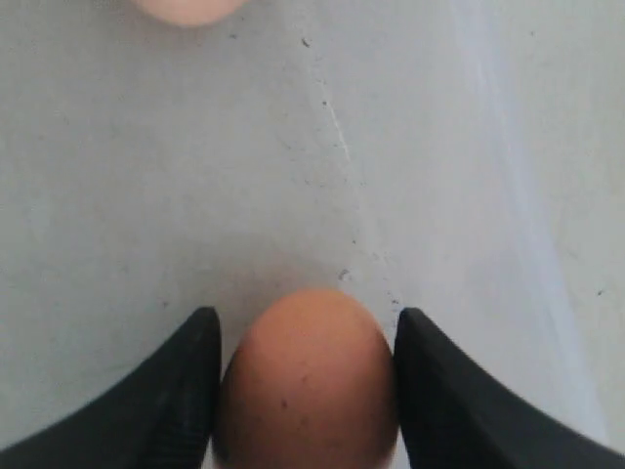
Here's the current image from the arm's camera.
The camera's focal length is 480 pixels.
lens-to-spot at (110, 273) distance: 12.2 cm
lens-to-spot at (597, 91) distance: 17.3 cm
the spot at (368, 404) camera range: 10.2 cm
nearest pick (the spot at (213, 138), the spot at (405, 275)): The spot at (213, 138)
